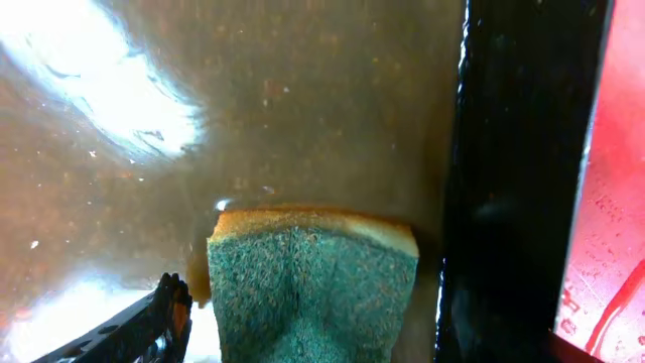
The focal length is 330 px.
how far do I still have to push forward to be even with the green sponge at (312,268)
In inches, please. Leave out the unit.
0.3

